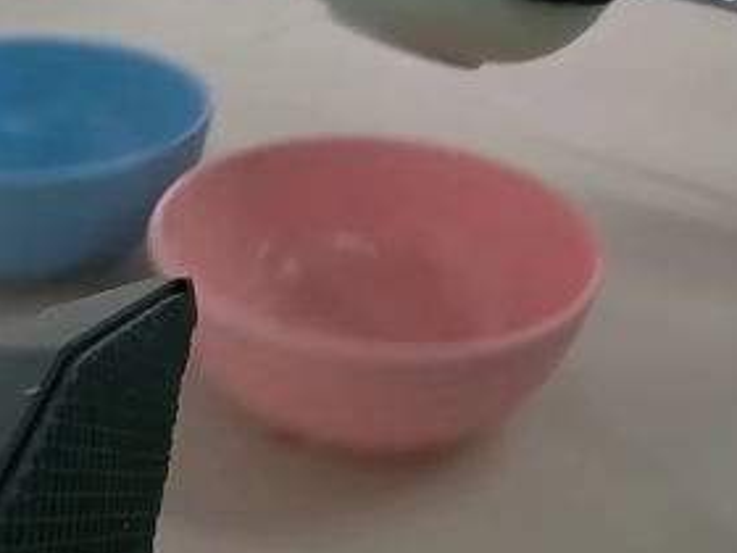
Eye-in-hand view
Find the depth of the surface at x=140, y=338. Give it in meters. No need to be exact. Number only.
0.09

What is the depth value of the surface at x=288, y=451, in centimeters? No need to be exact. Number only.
29

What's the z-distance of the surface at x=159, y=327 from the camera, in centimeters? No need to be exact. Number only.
10

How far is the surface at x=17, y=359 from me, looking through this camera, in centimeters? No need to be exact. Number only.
8

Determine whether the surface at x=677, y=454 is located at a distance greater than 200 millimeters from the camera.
Yes.

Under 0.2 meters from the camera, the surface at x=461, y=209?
No.

